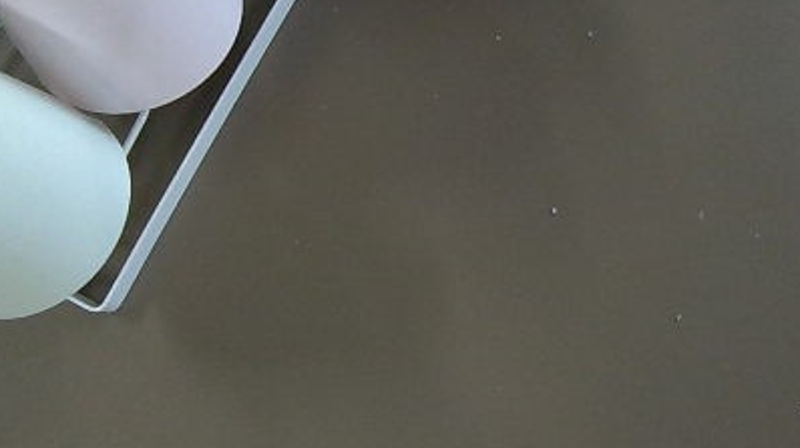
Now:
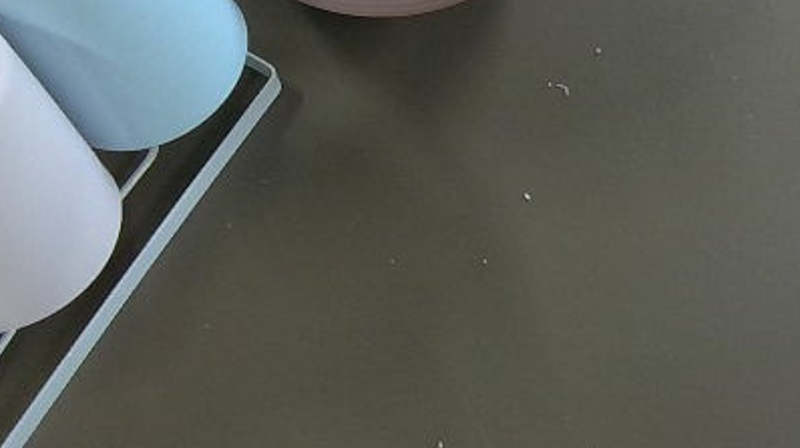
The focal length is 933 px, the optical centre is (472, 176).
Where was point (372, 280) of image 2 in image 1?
[479, 56]
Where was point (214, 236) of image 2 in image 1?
[321, 19]
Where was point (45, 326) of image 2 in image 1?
[176, 107]
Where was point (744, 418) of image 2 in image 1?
out of view
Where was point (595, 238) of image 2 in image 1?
[701, 5]
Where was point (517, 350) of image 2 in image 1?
[624, 119]
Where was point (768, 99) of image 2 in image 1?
out of view
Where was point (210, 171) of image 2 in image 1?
out of view
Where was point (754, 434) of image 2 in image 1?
out of view
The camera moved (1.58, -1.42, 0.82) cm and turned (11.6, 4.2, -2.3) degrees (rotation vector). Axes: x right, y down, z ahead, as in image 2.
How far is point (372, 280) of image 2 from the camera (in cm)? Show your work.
Match in image 1: (479, 56)
Lens distortion: small
Corrected for the turn = (479, 56) rotated by (-11.6, -4.2, 2.3) degrees = (411, 245)
Disparity in x = 411 - 372 = 39 px
Pixels from centre = 411 - 472 = -61 px
Depth = (focal length × move right - pixels from centre × move ahead) / disparity = (933 × 1.58 - (-61) × 0.82) / 39 = (1474.14 - (-50.02)) / 39 = 1524.16 / 39 = 39.1 cm
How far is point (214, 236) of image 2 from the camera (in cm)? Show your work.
Match in image 1: (321, 19)
Lens distortion: small
Corrected for the turn = (321, 19) rotated by (-11.6, -4.2, 2.3) degrees = (255, 201)
Disparity in x = 255 - 214 = 41 px
Pixels from centre = 255 - 472 = -217 px
Depth = (focal length × move right - pixels from centre × move ahead) / disparity = (933 × 1.58 - (-217) × 0.82) / 41 = (1474.14 - (-177.94)) / 41 = 1652.08 / 41 = 40.3 cm
